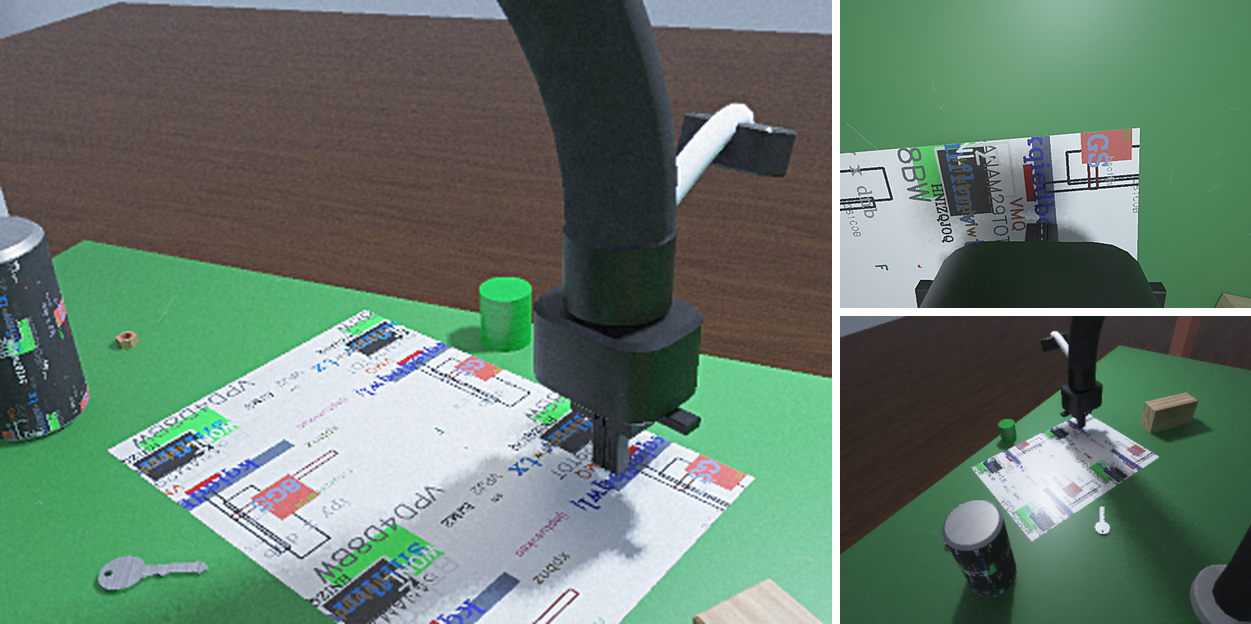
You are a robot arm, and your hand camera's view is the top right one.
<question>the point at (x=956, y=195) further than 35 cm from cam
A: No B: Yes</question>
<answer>A: No</answer>
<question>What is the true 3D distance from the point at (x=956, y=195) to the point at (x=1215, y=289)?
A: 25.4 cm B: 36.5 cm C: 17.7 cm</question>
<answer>C: 17.7 cm</answer>
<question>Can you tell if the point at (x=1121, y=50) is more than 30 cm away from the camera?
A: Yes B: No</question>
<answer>B: No</answer>
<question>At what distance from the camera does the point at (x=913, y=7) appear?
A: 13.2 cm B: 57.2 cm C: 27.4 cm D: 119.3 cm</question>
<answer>A: 13.2 cm</answer>
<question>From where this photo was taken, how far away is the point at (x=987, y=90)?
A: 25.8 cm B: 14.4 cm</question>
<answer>B: 14.4 cm</answer>
